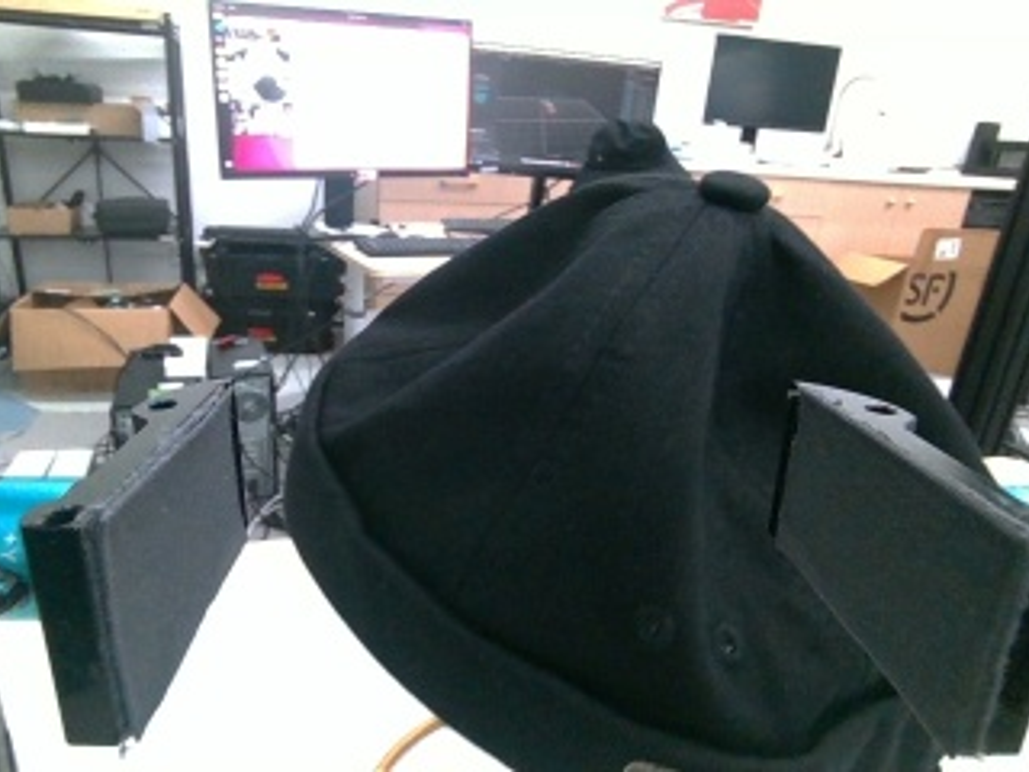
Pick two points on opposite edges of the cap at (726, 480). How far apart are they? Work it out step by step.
True size ≈ 13.8 cm
Edges: (453, 725), (892, 333)
Size in the image = √((892 − 453)² + (725 − 333)²) = 589 px
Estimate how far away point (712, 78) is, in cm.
298.1
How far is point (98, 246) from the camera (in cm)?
287.6
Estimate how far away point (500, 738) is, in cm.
14.4
